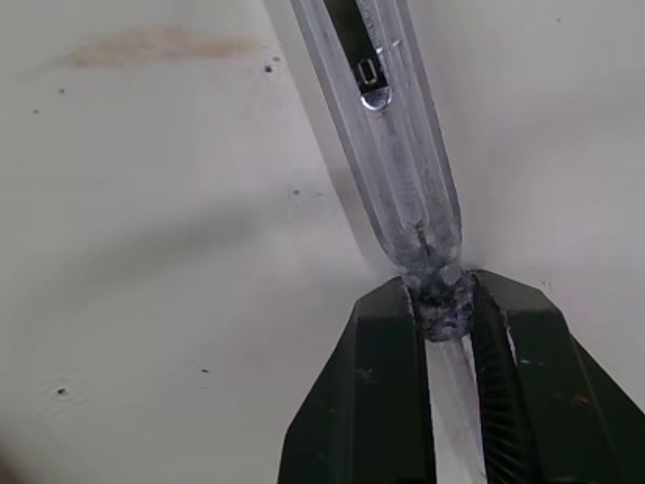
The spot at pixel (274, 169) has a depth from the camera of 3.6 inches.
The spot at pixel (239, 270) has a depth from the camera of 4.0 inches.
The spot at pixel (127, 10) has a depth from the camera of 3.3 inches.
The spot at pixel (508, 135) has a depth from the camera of 3.4 inches.
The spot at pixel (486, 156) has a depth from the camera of 3.5 inches.
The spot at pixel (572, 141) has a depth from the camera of 3.4 inches.
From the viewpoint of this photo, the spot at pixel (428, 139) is 3.4 inches away.
